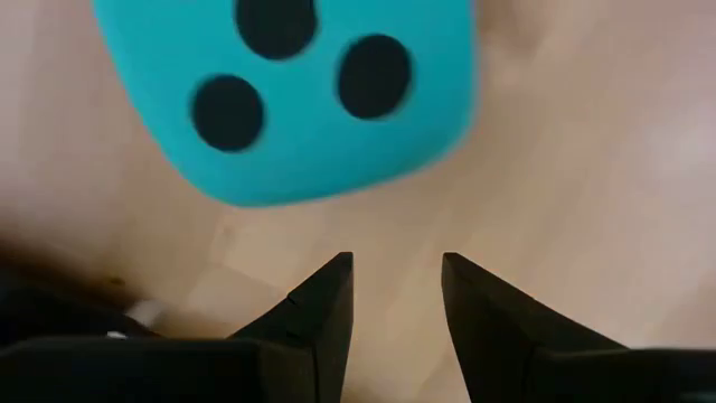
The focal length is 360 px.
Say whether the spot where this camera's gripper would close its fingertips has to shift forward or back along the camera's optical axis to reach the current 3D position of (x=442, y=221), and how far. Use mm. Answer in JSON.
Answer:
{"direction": "forward", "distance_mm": 71}

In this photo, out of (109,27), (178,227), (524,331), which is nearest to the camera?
(524,331)

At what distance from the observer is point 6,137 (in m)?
0.16

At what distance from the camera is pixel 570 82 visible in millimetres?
160

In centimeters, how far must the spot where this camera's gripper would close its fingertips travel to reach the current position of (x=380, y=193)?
7.0

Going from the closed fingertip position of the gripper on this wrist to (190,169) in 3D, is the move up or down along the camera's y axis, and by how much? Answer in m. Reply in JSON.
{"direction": "up", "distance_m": 0.035}

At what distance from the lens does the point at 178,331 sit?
19.9 centimetres

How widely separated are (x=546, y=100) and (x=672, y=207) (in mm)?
92

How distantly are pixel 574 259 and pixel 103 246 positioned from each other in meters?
0.24

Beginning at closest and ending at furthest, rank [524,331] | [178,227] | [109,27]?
[524,331], [109,27], [178,227]

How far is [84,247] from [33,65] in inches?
3.36

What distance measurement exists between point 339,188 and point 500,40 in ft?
0.31

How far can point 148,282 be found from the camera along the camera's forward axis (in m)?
0.19

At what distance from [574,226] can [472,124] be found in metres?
0.08

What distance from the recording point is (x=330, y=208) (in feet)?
0.58

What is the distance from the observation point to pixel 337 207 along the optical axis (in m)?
0.18

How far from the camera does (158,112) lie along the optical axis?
153 millimetres

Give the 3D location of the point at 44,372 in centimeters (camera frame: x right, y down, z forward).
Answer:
(-3.3, 1.7, 3.7)

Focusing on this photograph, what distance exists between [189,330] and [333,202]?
4.34 inches

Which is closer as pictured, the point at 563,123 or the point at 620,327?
the point at 563,123

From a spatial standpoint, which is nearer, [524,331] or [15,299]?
[524,331]

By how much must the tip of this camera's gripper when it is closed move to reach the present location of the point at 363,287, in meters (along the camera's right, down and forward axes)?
(-0.009, 0.024, 0.083)

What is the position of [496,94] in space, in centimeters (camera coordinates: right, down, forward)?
(6.0, -4.9, 16.1)

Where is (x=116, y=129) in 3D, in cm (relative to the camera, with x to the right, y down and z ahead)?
(-10.9, -3.4, 16.1)

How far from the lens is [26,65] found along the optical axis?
5.93 inches

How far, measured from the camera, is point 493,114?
0.16 m

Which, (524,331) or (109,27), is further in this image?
(109,27)
